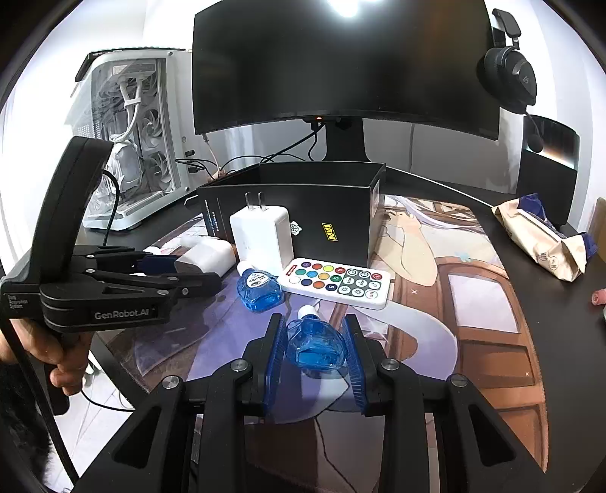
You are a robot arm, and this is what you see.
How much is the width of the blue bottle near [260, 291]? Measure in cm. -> 2.9
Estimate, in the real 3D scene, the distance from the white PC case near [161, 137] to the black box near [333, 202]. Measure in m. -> 0.509
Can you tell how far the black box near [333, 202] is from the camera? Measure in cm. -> 16.7
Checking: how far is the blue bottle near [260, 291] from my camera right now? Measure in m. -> 0.157
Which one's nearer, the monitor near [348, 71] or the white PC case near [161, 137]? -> monitor
